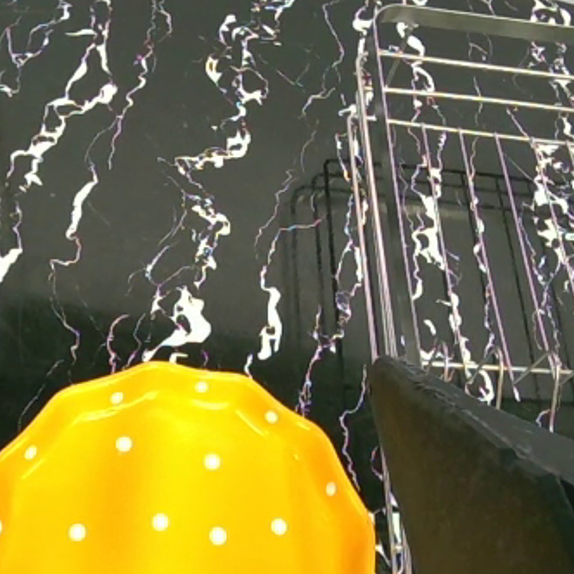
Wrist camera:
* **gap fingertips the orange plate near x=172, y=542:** 0.21 metres.
